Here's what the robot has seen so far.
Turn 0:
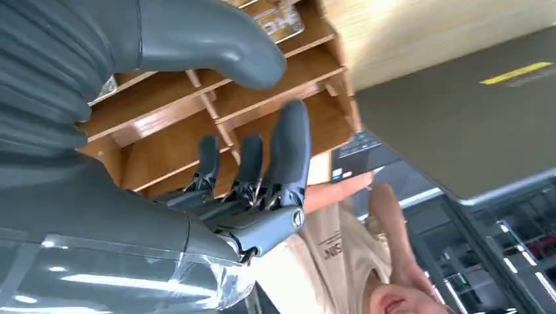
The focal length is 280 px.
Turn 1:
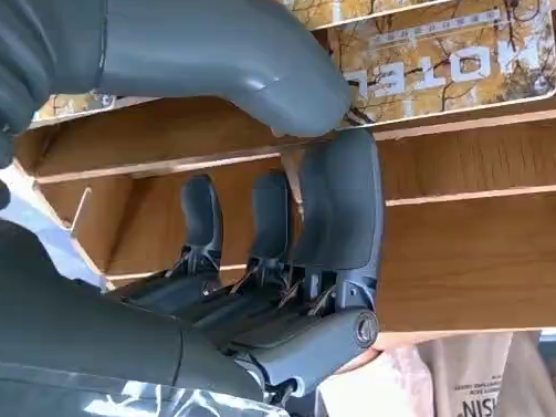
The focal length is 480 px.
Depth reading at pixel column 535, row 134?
Around 149 mm.

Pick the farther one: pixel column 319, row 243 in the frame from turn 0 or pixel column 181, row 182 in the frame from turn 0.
Pixel column 319, row 243 in the frame from turn 0.

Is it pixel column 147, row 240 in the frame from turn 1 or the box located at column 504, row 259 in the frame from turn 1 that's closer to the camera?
The box located at column 504, row 259 in the frame from turn 1.

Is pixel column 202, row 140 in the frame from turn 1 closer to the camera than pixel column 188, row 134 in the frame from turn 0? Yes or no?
Yes.

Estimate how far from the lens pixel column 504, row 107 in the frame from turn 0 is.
Around 273 mm.

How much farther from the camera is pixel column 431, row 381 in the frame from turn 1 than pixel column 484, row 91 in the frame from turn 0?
242 mm.

